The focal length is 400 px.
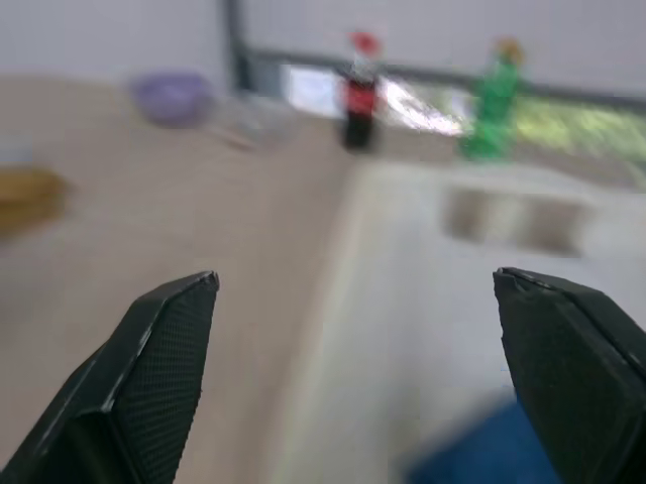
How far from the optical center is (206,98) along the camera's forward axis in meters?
0.63

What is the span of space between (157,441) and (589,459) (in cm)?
7.1

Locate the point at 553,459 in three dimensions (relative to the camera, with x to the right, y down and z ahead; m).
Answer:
(0.044, 0.040, 0.073)

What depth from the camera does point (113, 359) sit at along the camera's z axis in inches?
2.48

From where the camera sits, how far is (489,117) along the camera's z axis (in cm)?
50.7

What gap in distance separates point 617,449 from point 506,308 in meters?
0.04

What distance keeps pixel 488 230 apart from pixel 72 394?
0.35 meters

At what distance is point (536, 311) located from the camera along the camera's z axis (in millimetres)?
80

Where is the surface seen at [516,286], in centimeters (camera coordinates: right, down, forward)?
(4.5, 1.0, 9.0)

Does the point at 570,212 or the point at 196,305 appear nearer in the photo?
the point at 196,305

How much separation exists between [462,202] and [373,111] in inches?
9.72

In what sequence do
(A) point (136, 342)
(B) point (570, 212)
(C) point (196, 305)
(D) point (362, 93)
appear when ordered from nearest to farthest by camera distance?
(A) point (136, 342), (C) point (196, 305), (B) point (570, 212), (D) point (362, 93)

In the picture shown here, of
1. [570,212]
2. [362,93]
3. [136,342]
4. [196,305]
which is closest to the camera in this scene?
[136,342]

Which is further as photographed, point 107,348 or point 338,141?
point 338,141

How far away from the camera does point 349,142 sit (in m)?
0.55

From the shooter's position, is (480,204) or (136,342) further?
(480,204)

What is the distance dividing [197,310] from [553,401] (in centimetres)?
7.3

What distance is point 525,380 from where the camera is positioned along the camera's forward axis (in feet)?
0.27

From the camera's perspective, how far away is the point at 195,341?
3.35 inches

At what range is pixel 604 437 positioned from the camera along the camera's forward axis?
61 millimetres

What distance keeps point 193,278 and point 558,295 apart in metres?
0.08

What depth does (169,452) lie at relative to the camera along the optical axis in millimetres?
70

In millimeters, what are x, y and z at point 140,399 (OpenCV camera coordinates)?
(-28, 25, 62)
